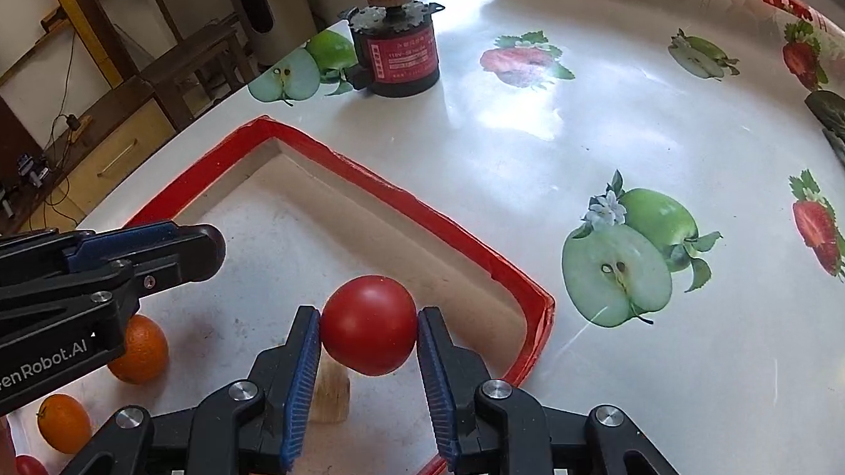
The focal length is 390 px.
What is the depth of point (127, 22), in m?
1.44
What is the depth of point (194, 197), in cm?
22.7
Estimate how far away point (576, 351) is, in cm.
13.9
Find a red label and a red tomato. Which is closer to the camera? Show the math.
Red label: at (399, 60), depth ≈ 24.4 cm
Red tomato: at (368, 319), depth ≈ 11.4 cm
Comparison: 11.4 < 24.4
Closer to the camera: red tomato
